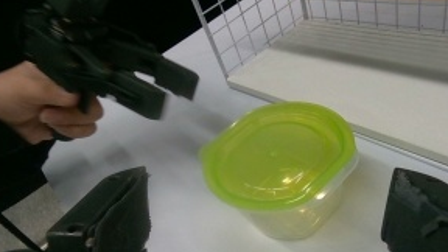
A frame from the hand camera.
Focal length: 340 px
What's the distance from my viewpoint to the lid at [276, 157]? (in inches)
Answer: Roughly 9.3 inches
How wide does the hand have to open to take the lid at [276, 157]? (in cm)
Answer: Roughly 10.0 centimeters
